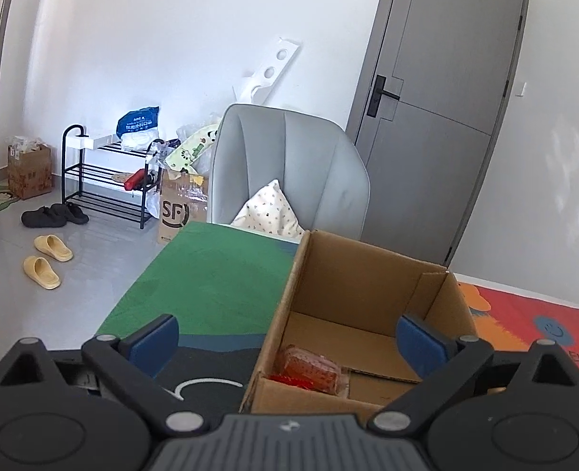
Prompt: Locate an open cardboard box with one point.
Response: column 369, row 276

